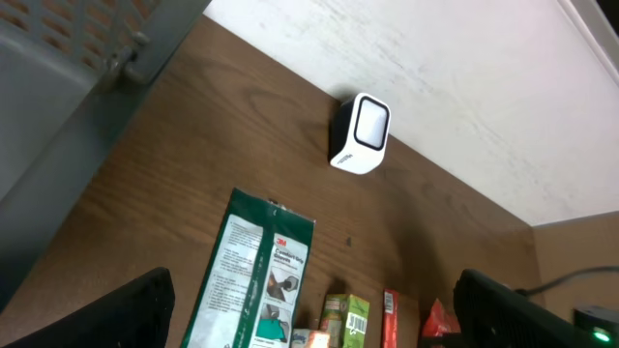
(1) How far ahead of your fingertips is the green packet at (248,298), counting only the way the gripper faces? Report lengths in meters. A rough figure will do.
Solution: It's 0.21 meters.
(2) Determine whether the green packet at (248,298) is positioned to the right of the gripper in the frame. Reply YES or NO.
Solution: NO.
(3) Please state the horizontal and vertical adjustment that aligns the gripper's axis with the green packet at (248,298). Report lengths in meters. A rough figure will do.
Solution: Move the gripper 0.08 meters to the left and 0.24 meters down.
